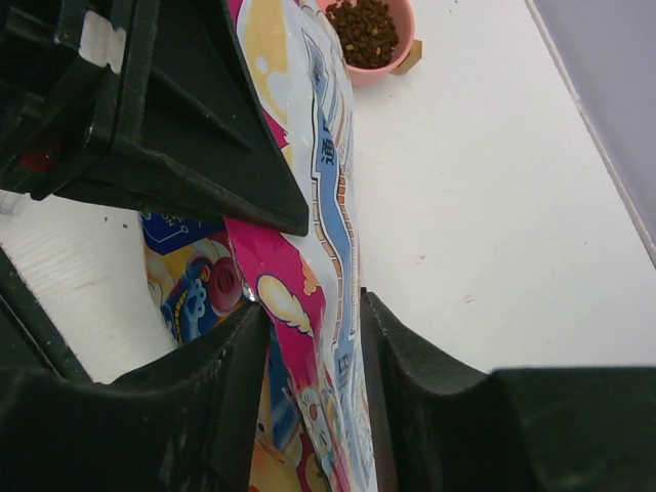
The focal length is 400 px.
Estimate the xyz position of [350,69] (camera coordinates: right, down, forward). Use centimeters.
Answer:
(2.0, -18.3, 41.0)

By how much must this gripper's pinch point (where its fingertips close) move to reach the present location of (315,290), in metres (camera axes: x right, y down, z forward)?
(0.000, -0.003, 0.006)

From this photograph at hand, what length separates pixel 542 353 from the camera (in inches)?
21.09

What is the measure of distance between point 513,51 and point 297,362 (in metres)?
0.587

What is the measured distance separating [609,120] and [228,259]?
2.067 feet

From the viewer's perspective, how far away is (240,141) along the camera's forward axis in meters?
0.126

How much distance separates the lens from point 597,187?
23.30 inches

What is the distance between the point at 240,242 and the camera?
13.3cm

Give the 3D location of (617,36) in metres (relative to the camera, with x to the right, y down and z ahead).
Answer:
(0.378, -0.280, 0.525)

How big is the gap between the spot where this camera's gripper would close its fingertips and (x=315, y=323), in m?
0.008

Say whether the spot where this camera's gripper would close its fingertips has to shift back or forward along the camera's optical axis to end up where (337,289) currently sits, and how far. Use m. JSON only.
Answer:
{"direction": "forward", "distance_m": 0.023}

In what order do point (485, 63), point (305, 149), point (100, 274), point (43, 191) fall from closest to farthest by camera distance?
point (43, 191) → point (305, 149) → point (100, 274) → point (485, 63)

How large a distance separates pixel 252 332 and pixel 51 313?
337mm

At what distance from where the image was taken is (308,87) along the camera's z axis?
0.163 m

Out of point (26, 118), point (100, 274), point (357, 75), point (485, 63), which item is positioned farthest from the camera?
point (485, 63)

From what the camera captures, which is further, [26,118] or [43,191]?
[43,191]

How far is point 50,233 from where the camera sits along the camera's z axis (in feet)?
1.190

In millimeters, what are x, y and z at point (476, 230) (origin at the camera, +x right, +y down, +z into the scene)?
(186, -23, 515)

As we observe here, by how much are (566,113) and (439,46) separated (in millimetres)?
223

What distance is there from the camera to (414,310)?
478 millimetres

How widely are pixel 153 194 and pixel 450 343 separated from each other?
44.7 cm

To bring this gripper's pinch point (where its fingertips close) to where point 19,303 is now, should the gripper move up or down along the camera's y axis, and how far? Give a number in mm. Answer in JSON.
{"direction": "down", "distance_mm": 30}

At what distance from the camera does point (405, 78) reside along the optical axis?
0.498 m

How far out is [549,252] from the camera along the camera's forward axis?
552 millimetres

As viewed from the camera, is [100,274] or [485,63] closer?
[100,274]

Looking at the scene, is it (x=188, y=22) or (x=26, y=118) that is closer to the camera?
(x=26, y=118)
